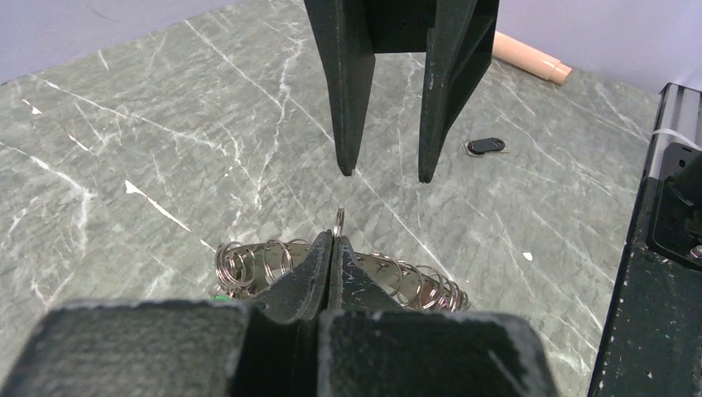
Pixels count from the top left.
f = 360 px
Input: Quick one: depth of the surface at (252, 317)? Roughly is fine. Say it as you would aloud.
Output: four centimetres
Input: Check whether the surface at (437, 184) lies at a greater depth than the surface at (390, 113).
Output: no
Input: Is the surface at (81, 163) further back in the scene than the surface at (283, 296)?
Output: yes
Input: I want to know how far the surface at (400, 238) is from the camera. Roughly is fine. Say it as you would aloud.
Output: thirty-three centimetres
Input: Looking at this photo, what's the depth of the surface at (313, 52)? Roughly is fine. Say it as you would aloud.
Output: fifty-six centimetres
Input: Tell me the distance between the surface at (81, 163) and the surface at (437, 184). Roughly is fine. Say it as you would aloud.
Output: thirty-eight centimetres
